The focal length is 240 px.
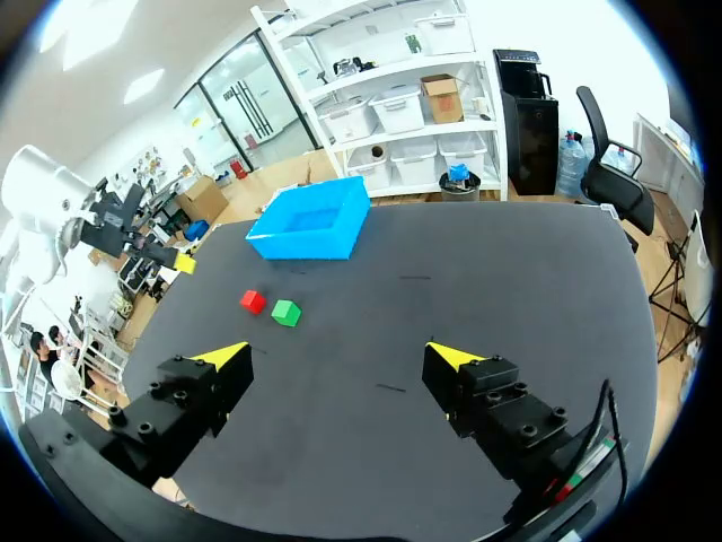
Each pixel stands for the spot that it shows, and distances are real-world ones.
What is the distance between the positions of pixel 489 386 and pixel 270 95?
13.328 ft

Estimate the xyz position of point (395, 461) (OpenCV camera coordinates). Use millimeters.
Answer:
(50, 207, 182)

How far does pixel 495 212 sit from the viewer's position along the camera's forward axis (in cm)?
35.5

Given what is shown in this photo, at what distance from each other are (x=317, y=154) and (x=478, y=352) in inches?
130.56

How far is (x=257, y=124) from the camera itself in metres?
3.34

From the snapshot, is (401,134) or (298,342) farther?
(401,134)

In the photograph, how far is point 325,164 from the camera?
2653mm

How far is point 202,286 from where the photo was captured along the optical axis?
0.56 meters

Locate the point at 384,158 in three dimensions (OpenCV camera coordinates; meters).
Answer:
(0.239, -0.684, 1.443)

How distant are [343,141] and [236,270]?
120.9 centimetres

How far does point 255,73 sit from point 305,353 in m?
4.03

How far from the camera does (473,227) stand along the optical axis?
1.165 feet

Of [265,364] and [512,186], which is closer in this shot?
[265,364]

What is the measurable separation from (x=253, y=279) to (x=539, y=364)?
1.707ft

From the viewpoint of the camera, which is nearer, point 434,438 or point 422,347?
point 434,438

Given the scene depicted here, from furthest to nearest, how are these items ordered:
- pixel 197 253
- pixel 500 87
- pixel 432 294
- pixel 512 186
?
1. pixel 512 186
2. pixel 500 87
3. pixel 197 253
4. pixel 432 294

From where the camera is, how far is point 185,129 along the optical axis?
11.401 ft

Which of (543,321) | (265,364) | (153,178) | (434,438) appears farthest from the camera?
(153,178)

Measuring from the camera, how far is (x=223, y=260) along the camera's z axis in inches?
23.63

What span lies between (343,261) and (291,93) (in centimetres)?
356.2

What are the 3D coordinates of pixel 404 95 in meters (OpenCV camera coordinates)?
(0.303, -0.895, 1.015)

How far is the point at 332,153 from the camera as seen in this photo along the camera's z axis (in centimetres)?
150.1

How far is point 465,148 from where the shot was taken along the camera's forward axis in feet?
4.37
